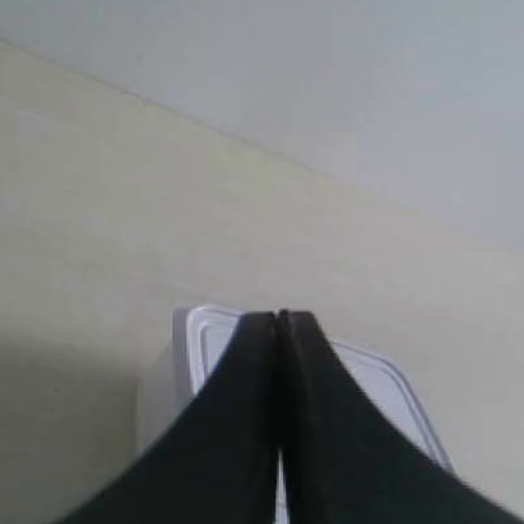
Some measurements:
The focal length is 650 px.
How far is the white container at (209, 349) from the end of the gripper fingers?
Around 24.2 centimeters, I'd say.
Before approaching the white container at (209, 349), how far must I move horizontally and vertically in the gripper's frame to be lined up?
You'd move 3.4 centimeters to the left and 13.5 centimeters down.
